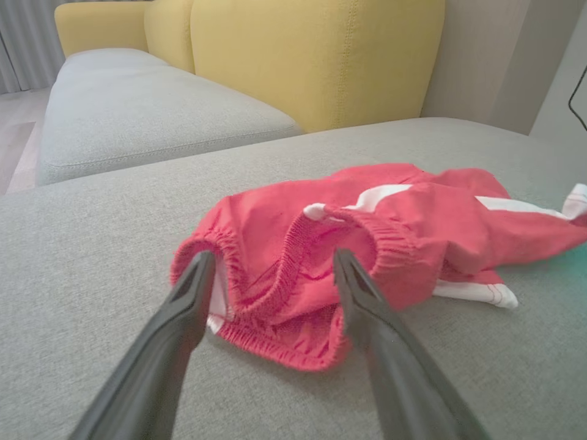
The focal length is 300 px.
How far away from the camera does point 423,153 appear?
1.386 ft

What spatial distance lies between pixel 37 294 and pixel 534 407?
31.6cm

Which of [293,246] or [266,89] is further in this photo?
[266,89]

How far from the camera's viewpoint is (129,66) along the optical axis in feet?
4.029

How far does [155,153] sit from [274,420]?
0.509 m

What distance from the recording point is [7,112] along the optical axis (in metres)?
1.923

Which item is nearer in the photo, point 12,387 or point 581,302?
point 12,387

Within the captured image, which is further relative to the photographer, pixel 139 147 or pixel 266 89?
pixel 266 89

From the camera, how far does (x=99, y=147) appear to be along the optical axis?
502 mm

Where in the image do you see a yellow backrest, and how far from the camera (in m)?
[309, 54], 0.664 m

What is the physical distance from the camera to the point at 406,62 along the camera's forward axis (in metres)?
0.671

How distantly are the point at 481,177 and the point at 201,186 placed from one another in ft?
0.919

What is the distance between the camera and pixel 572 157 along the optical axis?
1.560 feet

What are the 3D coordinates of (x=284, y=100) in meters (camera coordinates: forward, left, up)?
(0.782, 0.024, 0.315)

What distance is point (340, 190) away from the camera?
24.6cm

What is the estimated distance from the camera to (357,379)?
6.60 inches

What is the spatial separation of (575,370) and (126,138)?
0.640 metres

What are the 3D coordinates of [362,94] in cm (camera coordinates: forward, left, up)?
(66.5, -15.2, 27.7)
